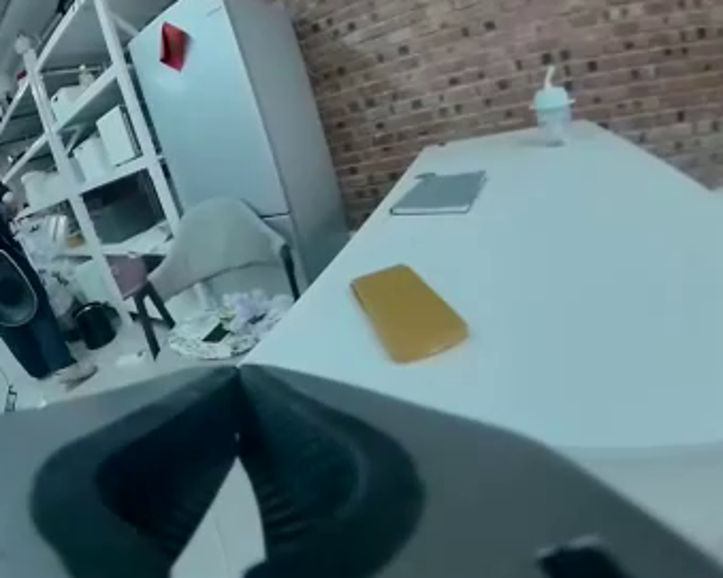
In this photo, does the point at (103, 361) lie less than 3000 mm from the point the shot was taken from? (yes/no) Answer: Yes.
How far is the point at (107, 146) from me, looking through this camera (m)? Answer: Estimated at 1.122 m.
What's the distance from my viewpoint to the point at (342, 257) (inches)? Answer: About 21.6 in from the camera.
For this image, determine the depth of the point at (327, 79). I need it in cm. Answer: I'd estimate 132.7 cm.
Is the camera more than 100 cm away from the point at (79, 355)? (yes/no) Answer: Yes.
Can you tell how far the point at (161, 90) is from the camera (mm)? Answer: It's about 901 mm away.
